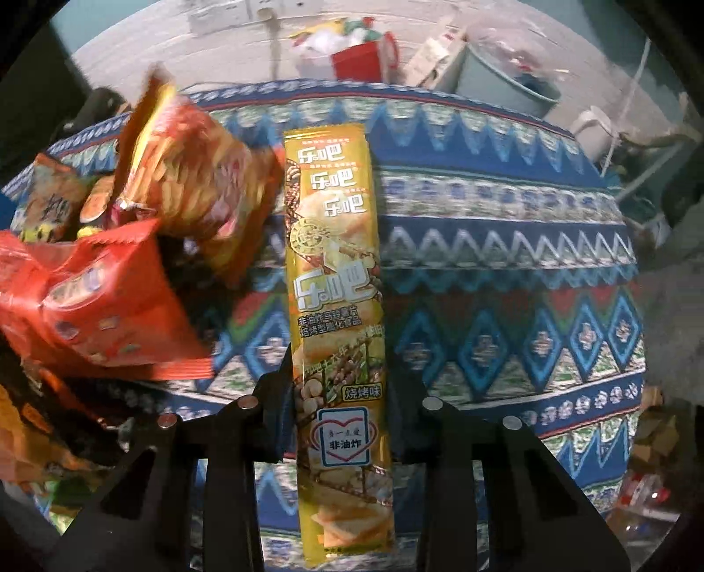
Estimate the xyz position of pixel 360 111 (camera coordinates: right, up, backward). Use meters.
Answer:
(0.012, 0.104, -0.139)

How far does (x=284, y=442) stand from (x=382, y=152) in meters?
0.146

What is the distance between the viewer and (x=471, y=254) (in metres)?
0.134

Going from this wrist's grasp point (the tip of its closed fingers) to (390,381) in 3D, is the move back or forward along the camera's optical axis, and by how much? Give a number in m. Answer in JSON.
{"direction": "back", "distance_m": 0.040}

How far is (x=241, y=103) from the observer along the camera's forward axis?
14.1cm

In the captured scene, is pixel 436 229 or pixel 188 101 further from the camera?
pixel 436 229

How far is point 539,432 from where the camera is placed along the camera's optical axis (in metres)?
0.104

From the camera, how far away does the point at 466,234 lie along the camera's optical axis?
13.6cm

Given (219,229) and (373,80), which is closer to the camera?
(219,229)

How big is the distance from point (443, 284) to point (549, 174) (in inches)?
4.67

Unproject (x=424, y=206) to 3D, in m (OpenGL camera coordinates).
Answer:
(0.046, 0.043, -0.140)

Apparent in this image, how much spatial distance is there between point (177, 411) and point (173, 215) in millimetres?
104

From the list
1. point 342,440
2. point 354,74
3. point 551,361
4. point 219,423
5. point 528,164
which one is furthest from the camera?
point 354,74

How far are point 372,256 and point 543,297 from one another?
0.351 ft

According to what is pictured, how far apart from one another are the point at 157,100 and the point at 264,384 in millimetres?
134

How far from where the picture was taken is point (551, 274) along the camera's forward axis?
125mm

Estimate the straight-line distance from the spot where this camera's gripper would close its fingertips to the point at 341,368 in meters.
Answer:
0.035

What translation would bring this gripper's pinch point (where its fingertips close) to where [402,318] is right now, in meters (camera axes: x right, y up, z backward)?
(0.030, 0.020, -0.002)

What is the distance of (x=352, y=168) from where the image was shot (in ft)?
0.353

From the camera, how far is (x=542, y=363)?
11.5 cm

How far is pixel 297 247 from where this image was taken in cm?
10.3

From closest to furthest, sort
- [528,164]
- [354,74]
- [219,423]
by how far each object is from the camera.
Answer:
1. [219,423]
2. [528,164]
3. [354,74]

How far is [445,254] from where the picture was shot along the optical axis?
13.6cm

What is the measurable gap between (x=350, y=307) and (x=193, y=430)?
69mm

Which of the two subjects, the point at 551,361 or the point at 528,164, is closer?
the point at 551,361

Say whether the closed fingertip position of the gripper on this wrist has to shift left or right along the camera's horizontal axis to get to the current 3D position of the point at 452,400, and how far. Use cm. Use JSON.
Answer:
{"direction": "right", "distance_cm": 5.5}

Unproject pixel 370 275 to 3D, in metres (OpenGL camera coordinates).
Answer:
(0.011, 0.004, -0.101)
